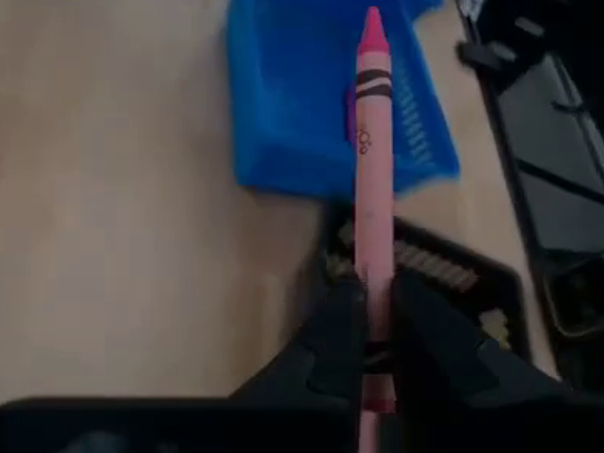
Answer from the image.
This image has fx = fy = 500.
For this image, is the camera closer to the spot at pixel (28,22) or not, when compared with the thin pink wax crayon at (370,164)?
No.
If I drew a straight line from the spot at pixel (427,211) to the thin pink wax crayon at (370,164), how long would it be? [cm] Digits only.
21.3
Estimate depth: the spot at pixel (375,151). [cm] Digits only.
11.7
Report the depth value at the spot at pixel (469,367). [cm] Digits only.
6.5
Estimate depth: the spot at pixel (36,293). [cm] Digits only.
19.4
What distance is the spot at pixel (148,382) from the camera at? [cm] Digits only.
19.7
